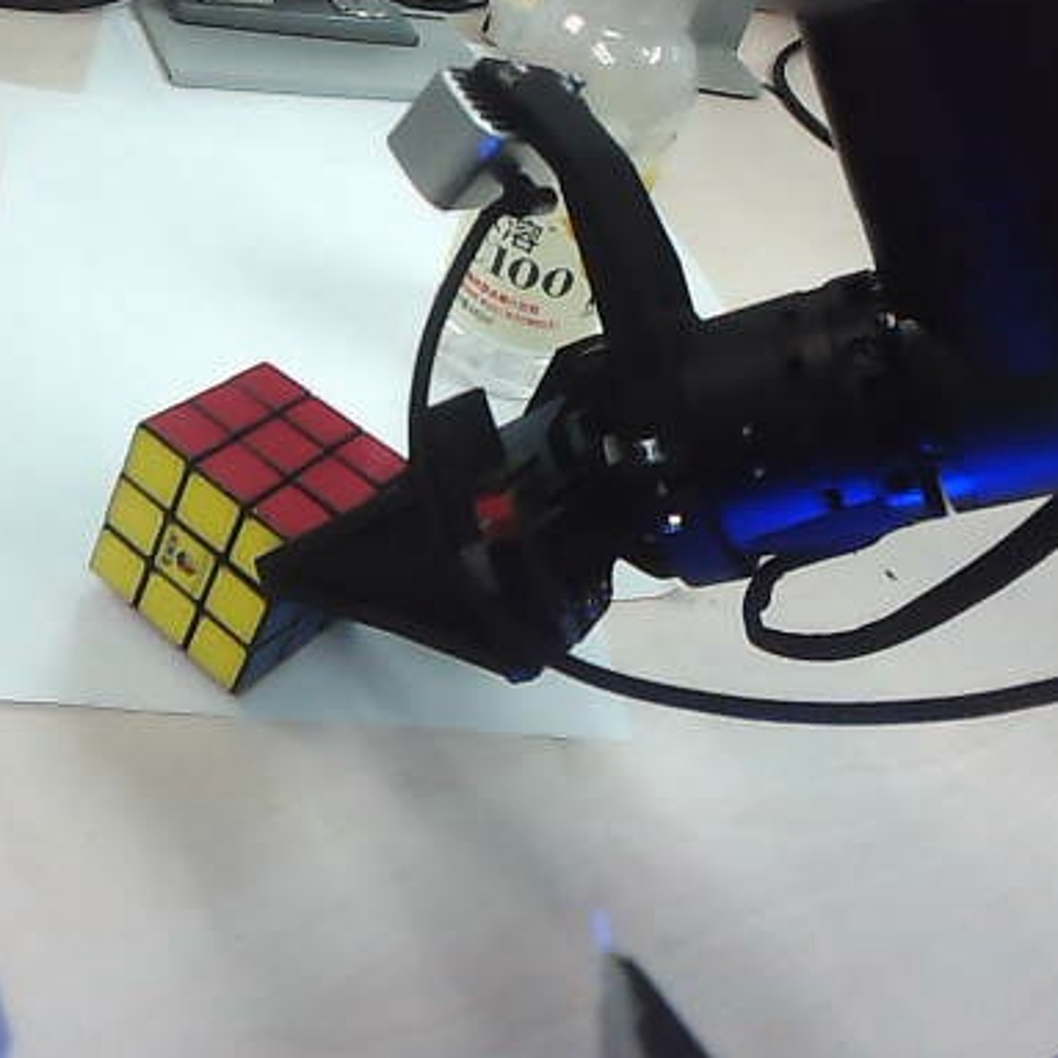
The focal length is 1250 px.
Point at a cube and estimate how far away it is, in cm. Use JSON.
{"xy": [244, 465], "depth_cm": 33.1}
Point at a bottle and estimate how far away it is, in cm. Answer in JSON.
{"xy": [614, 26], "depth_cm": 40.1}
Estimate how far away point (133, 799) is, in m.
0.322
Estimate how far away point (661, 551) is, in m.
0.279
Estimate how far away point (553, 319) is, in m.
0.461
